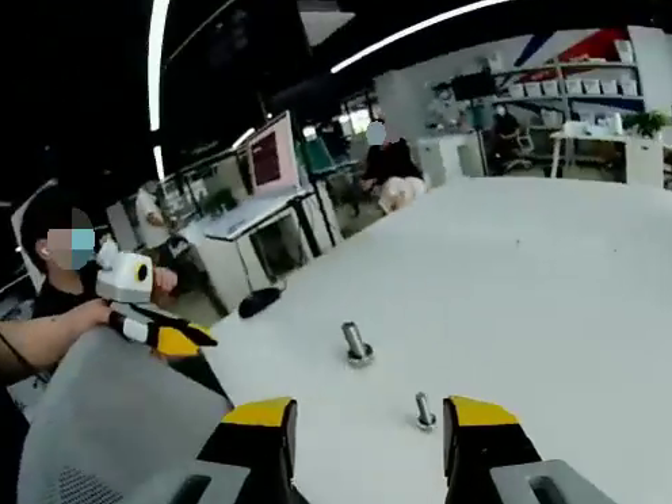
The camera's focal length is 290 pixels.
In this picture, how far from the camera is pixel x=545, y=198?
a) 42 cm
b) 65 cm
-> b
Let me know the depth of the stud @ x=357, y=344.
a) 164 cm
b) 37 cm
c) 78 cm
-> b
Need to know the nearer one: the monitor @ x=273, y=153 or the table @ x=557, y=289.
a) the monitor
b) the table
-> b
